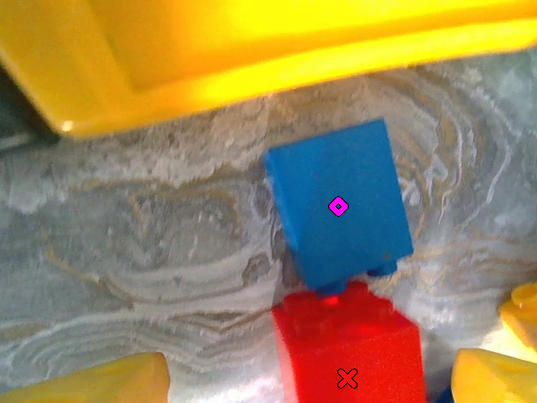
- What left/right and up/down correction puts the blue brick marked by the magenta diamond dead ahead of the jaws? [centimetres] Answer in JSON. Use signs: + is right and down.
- {"right_cm": 0.7, "down_cm": -3.5}
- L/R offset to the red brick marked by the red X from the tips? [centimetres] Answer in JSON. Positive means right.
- {"right_cm": 0.9}
